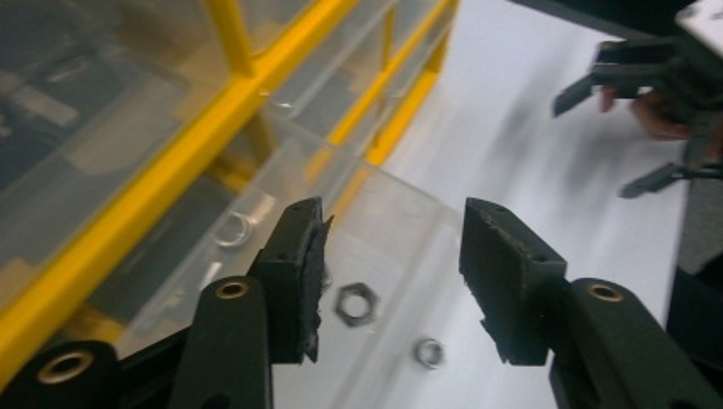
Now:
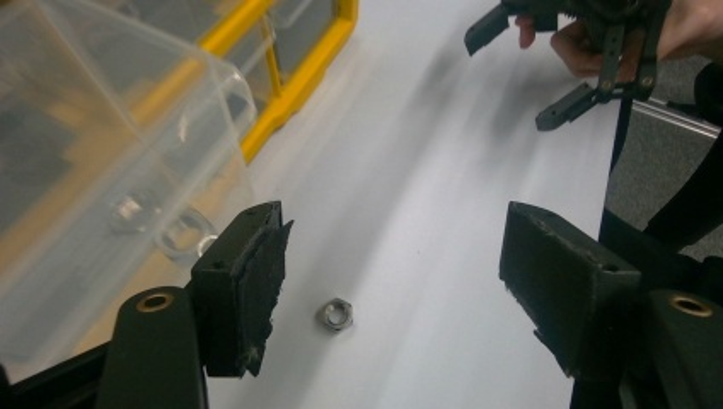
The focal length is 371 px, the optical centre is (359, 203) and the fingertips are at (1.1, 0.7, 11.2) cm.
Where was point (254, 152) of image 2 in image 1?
[351, 200]
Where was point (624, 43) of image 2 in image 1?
[711, 127]
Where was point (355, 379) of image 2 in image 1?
out of view
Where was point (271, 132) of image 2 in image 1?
[366, 179]
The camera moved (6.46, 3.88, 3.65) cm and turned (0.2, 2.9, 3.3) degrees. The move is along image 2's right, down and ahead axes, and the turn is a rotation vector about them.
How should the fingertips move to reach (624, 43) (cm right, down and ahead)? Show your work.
Match in image 1: (711, 127)
Lens distortion: small
With the camera's turn undone = (711, 127) rotated by (-0.2, -2.9, -3.3) degrees = (672, 113)
Disparity in y = 113 - 43 = 70 px
Pixels from centre = 113 - 203 = -90 px
Depth = (focal length × move down - pixels from centre × move ahead) / disparity = (371 × 3.88 - (-90) × 3.65) / 70 = (1439.48 - (-328.5)) / 70 = 1767.98 / 70 = 25.3 cm
Right of the camera ≈ 18.3 cm
Down from the camera ≈ -11.1 cm
From the fingertips = (right, down, depth) - fingertips = (18.3, -11.1, 25.3) - (1.1, 0.7, 11.2) = (17.2, -11.8, 14.1) cm
Between the fingers? no
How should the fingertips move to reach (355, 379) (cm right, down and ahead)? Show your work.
Match in image 1: out of view, so can't triangulate
Depth ≈ 24.4 cm
Right of the camera = (x - centre x) × depth / focal length = (355 - 359) × 24.4 / 371 = -0.3 cm
Down from the camera = (y - centre y) × depth / focal length = (379 - 203) × 24.4 / 371 = 11.6 cm
From the fingertips = (right, down, depth) - fingertips = (-0.3, 11.6, 24.4) - (1.1, 0.7, 11.2) = (-1.4, 10.9, 13.2) cm
Between the fingers? no
